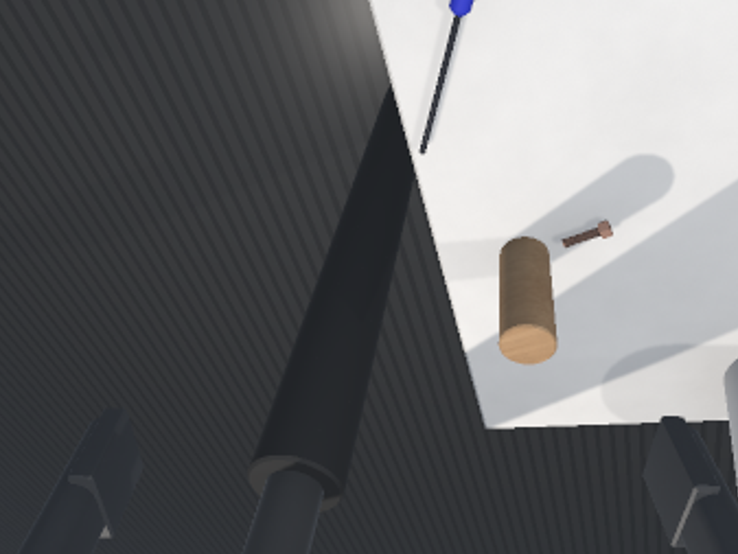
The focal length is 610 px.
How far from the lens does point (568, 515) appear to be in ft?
6.558

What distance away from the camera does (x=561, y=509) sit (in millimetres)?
1981

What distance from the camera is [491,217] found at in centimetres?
36.4

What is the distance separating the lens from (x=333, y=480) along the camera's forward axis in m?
0.547

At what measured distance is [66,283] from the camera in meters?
1.688

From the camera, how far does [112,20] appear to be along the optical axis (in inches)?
46.01

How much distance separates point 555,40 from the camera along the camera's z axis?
0.954ft
